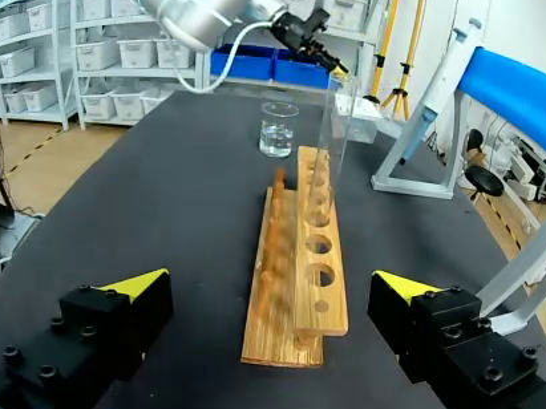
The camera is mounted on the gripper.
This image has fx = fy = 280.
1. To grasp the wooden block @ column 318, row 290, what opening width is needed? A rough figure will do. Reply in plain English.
The wooden block @ column 318, row 290: about 34 millimetres.
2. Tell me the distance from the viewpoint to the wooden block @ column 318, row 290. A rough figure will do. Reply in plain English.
Depth: 177 millimetres.
